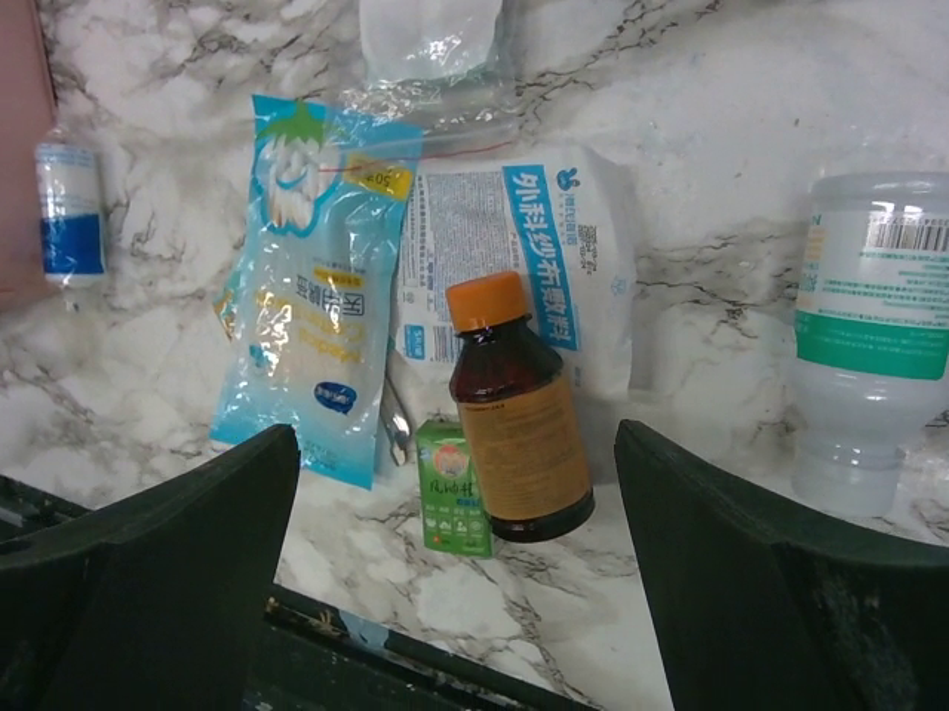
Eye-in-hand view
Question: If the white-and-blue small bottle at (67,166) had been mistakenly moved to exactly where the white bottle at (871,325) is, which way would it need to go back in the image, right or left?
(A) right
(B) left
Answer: B

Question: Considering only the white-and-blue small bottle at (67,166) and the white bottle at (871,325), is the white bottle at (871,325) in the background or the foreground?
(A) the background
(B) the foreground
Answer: B

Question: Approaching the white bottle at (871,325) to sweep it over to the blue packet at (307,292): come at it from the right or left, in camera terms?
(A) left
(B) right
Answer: B

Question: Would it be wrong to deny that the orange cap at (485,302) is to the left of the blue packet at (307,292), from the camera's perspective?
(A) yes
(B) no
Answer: B

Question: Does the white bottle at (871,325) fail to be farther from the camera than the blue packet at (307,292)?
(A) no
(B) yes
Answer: B

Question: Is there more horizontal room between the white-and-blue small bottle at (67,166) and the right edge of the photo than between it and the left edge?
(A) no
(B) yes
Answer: B

